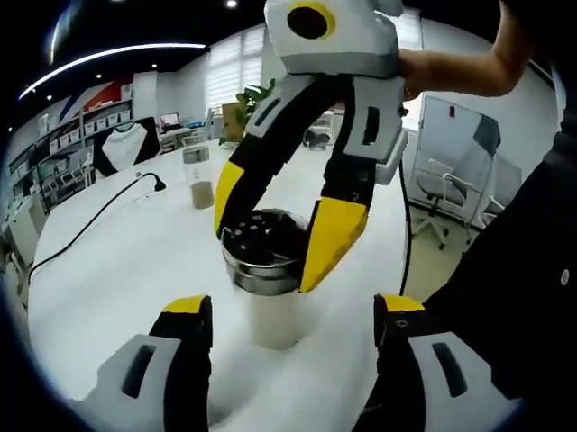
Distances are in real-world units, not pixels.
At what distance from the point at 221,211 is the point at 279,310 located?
2.73 inches

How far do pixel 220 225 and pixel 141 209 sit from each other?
401 millimetres

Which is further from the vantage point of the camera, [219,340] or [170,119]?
[170,119]

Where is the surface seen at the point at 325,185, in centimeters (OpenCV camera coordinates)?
(1.4, -1.3, 8.4)

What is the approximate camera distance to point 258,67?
2436mm

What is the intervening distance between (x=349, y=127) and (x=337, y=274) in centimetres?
19.1

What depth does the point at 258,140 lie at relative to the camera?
110mm

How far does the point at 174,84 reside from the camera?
11.160 ft

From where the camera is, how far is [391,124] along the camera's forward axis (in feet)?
0.25

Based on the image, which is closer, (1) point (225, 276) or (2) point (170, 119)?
(1) point (225, 276)

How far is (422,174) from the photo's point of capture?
5.517 feet

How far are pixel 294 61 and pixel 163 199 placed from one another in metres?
0.45

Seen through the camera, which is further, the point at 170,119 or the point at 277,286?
the point at 170,119

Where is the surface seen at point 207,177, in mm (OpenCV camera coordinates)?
(-177, -74, 353)

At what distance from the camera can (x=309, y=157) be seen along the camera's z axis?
0.74m

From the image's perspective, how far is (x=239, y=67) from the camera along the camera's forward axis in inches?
102.29

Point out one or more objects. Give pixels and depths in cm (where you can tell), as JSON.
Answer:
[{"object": "black cable", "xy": [86, 225]}, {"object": "seasoning bottle", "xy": [270, 279], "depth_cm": 8.6}, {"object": "bench", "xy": [108, 270]}]

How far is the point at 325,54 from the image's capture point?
0.08 metres
